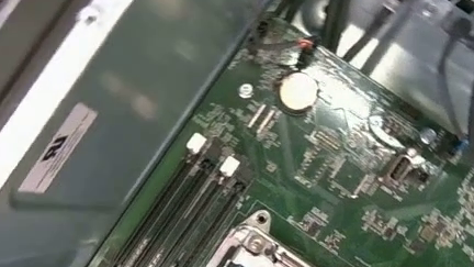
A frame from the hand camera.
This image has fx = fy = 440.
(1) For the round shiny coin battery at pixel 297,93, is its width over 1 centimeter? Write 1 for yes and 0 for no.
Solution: 1
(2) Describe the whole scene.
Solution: This is a slightly blurry view into what looks like the inside of a computer or server, with a green circuit board covered in small parts. Dark slots with white ends run along the board, and a metal socket or bracket sits at the bottom edge. A grey metal panel with a white label is on the left, and dark cables run across the top right.
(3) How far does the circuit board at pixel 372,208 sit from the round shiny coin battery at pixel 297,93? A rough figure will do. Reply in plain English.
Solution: About 7 centimeters, straight-line.
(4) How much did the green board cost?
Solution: Can't tell from the photo.
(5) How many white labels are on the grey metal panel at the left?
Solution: There is one white label on the panel.
